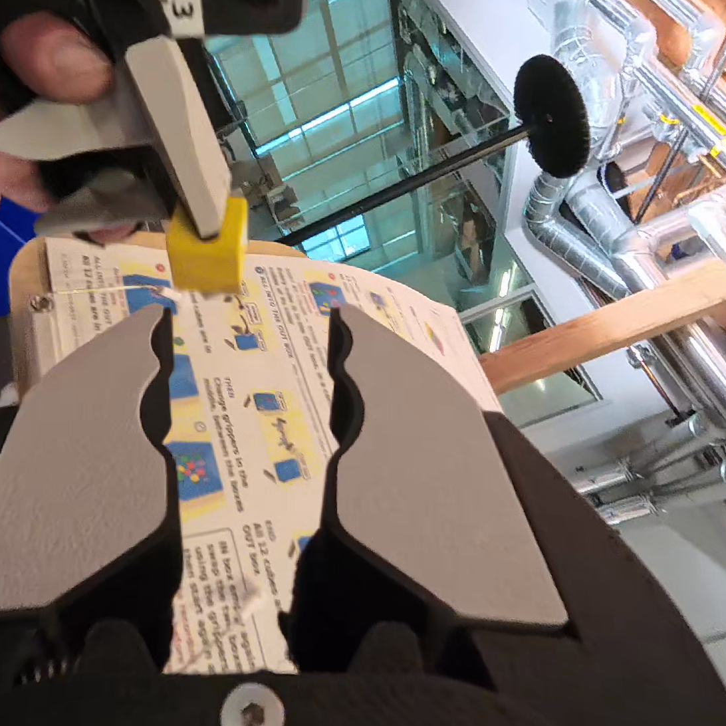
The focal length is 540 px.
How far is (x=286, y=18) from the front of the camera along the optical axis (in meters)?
0.230

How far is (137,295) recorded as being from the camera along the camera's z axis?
31.1cm

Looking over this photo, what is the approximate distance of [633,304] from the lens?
279.9cm

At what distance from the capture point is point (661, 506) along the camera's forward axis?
4058 mm

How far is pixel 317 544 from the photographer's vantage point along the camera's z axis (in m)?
0.288

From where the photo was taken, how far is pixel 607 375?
159.78 inches

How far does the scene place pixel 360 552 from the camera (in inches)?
2.82

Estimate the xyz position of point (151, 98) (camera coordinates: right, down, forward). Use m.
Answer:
(-0.057, -0.071, 0.132)

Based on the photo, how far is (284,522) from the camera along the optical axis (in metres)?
0.293

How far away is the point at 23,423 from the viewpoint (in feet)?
0.260

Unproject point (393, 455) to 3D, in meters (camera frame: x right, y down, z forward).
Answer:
(0.004, 0.014, 0.087)
